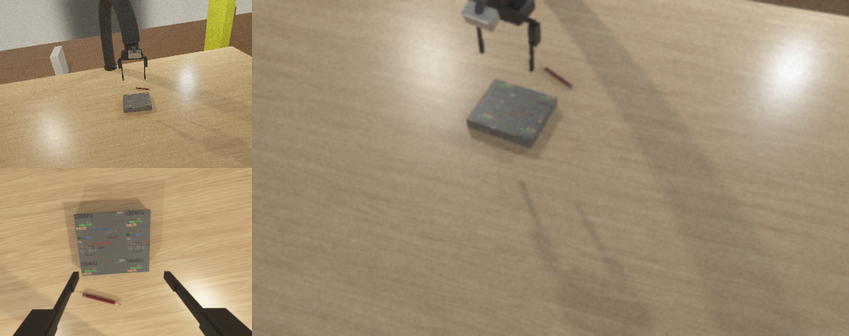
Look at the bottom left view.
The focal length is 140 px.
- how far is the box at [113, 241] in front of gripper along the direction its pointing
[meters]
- Around 0.115 meters to go.
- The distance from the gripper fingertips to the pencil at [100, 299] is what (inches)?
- Estimated at 7.3 inches.
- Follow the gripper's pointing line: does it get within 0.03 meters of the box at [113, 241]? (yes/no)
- yes
